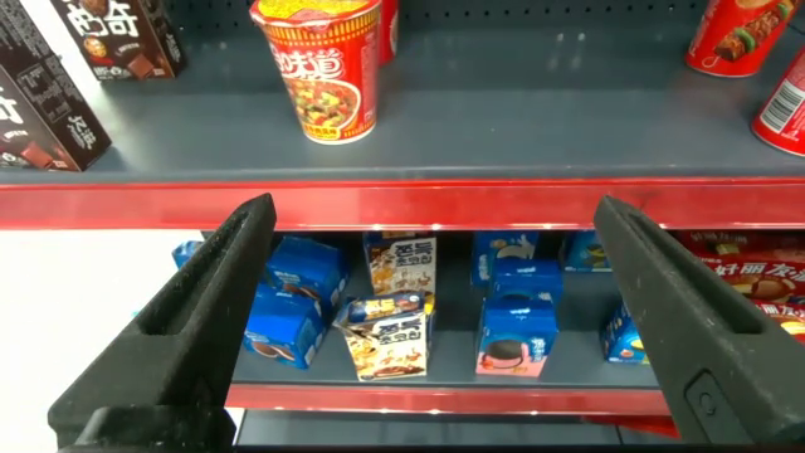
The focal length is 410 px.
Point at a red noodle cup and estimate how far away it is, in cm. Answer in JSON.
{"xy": [777, 125], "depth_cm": 32.4}
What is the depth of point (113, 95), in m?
0.433
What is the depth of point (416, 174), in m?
0.323
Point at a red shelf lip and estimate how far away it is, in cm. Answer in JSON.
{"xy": [688, 201], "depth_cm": 32.3}
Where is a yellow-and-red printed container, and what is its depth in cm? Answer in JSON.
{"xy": [320, 32], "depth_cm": 27.1}
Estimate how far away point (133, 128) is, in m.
0.384
